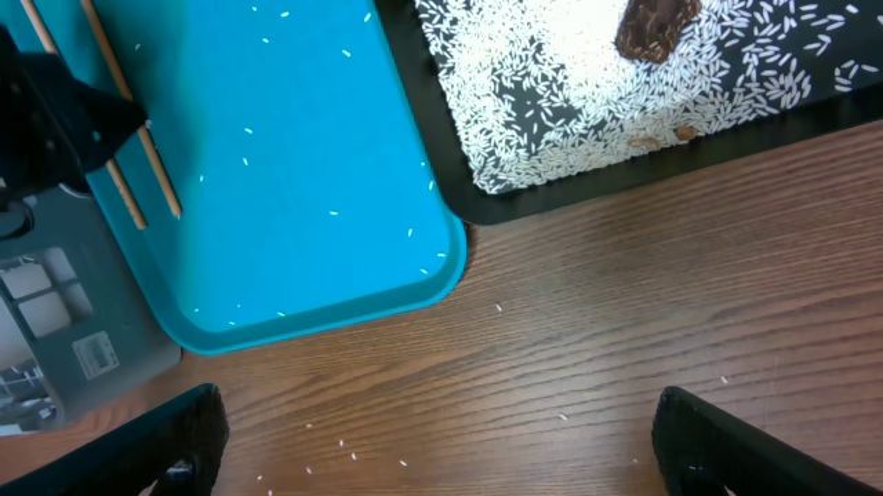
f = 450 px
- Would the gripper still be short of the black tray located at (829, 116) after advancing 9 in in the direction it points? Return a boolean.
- False
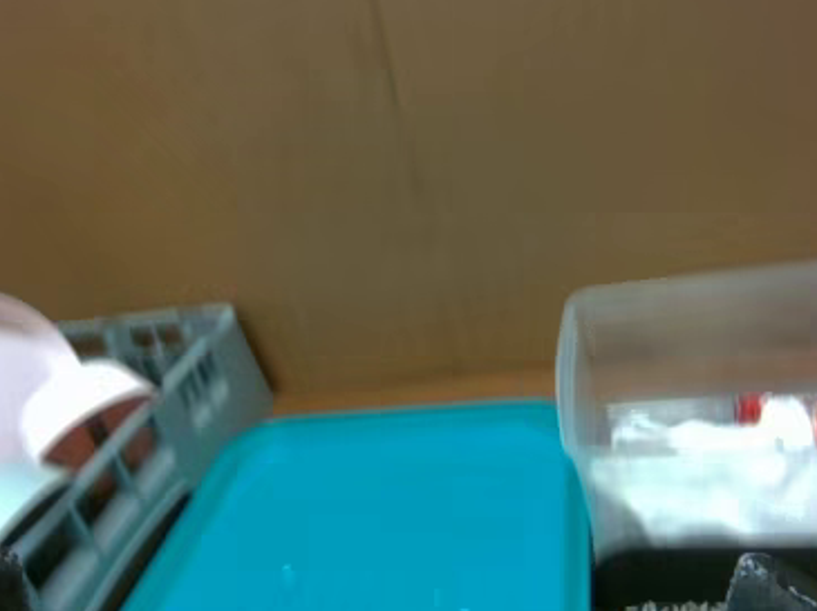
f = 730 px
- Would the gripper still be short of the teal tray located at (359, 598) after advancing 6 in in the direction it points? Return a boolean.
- True
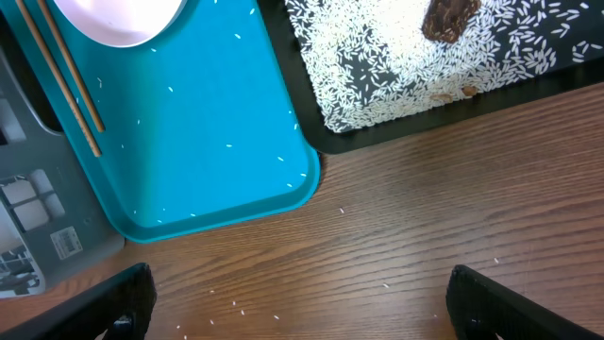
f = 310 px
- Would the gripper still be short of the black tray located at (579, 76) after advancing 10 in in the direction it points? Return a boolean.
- False
